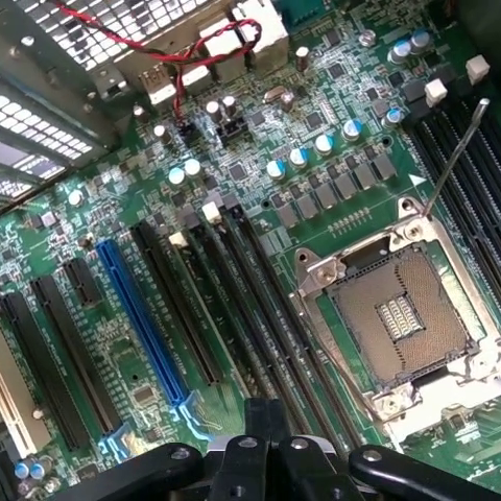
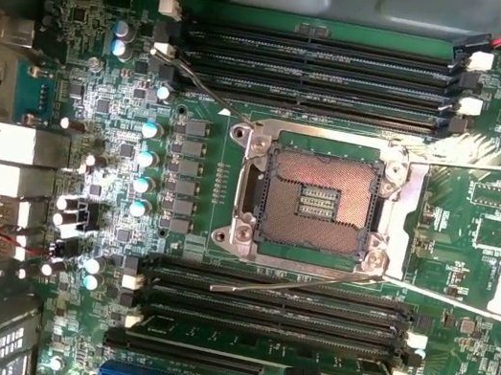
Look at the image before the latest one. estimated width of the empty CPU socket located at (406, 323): 0.05 m.
